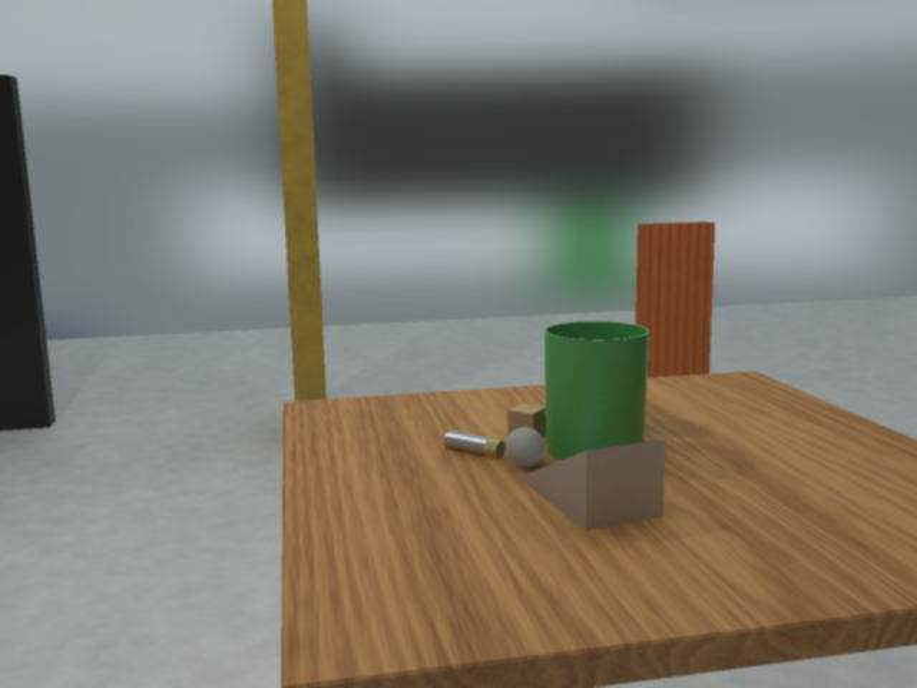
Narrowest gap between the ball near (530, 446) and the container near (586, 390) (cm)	2
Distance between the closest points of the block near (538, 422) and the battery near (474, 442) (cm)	6
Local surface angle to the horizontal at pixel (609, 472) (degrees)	90
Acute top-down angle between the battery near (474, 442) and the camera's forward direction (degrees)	55
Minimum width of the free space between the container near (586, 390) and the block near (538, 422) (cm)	2
